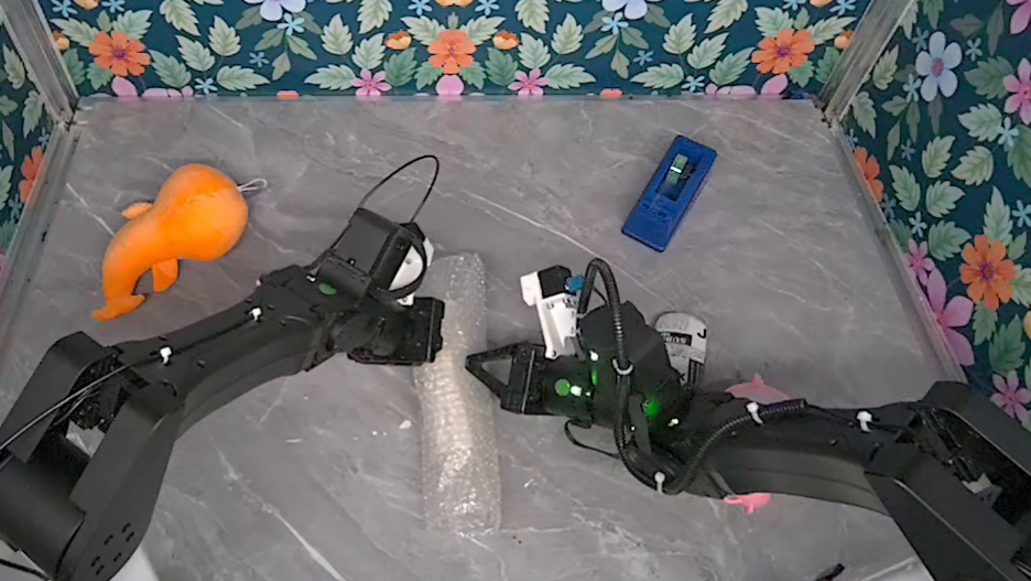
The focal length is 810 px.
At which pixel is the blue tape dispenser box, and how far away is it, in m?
(653, 221), 1.025 m
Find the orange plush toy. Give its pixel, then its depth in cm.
(198, 213), 99.9 cm
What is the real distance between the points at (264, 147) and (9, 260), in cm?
38.1
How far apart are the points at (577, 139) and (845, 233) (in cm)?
37.5
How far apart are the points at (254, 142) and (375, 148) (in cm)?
17.6
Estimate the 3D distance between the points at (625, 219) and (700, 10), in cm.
32.5
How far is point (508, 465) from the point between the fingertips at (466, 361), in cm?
13.0
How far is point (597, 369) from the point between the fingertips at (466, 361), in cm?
19.3
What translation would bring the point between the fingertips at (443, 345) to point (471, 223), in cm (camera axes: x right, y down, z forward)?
4.8, -12.4, 20.5
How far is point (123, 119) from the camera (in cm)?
122.3
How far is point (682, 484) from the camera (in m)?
0.662
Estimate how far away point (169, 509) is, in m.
0.857
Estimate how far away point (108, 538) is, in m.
0.468
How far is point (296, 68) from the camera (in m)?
1.217
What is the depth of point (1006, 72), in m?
0.924
